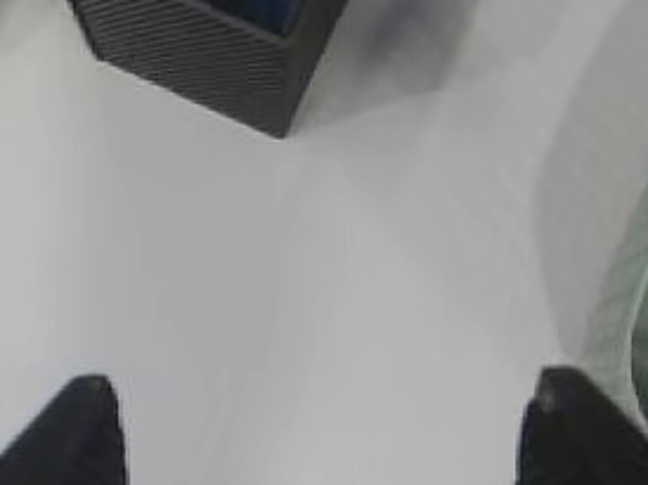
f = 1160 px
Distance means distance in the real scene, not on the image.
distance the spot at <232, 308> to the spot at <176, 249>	2.7 centimetres
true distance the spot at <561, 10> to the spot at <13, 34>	18.8 centimetres
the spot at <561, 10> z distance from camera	39.9 centimetres
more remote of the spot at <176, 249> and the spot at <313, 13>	The spot at <176, 249>
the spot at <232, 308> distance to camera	37.7 centimetres
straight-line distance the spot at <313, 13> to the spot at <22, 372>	15.0 centimetres
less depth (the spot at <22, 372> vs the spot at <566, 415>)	The spot at <566, 415>
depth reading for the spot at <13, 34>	38.8 centimetres
